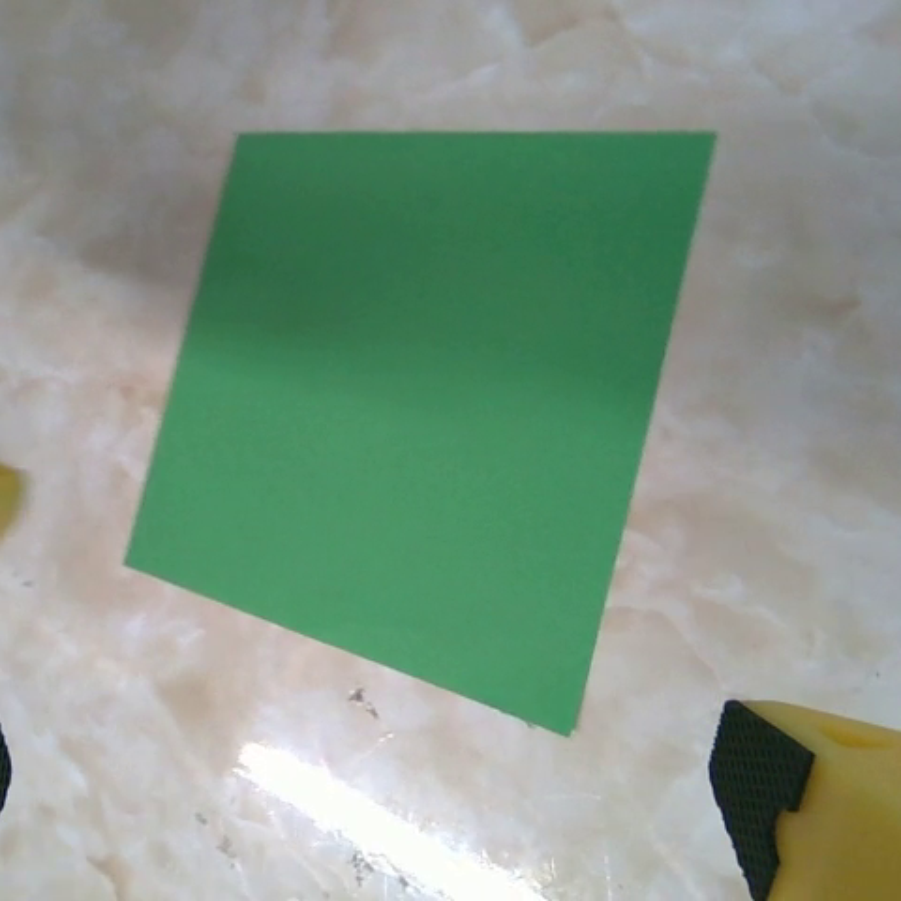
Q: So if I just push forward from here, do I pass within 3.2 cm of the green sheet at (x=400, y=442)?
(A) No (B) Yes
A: A
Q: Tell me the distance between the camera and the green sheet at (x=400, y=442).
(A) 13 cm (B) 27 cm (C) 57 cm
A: B
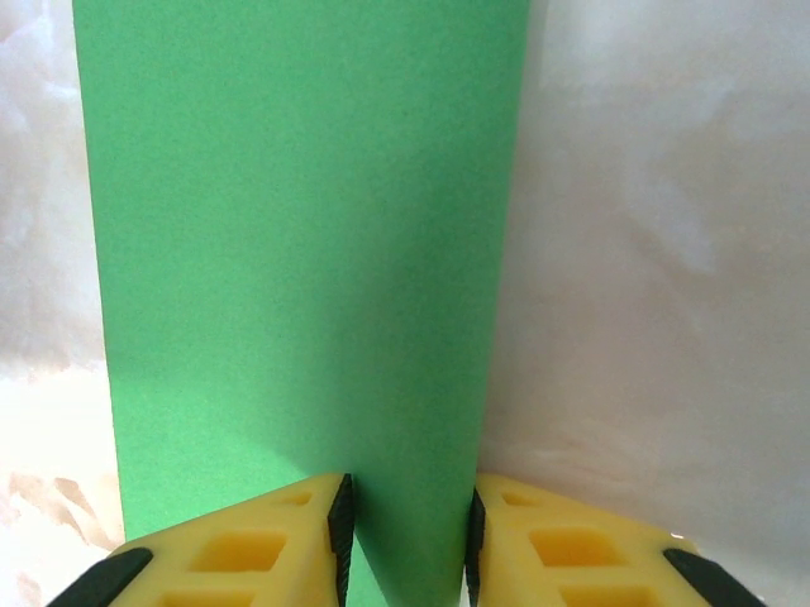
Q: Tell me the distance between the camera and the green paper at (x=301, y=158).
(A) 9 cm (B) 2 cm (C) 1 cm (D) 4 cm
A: A
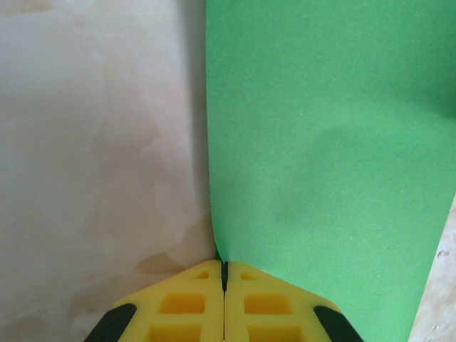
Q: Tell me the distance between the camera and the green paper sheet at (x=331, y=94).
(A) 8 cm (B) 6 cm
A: A
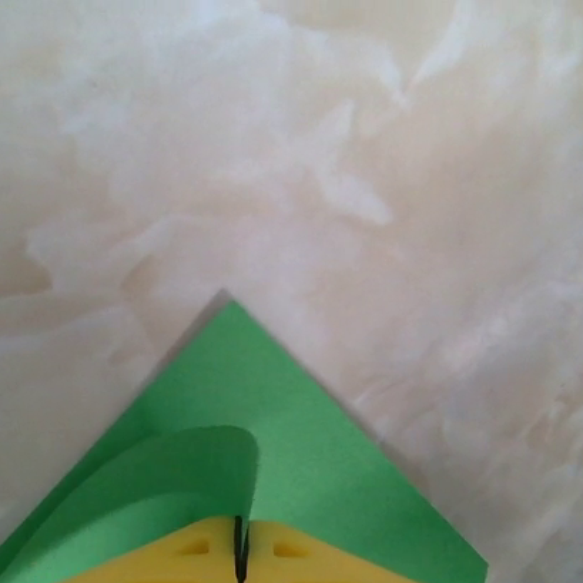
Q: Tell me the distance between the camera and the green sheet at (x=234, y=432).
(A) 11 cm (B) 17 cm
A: A
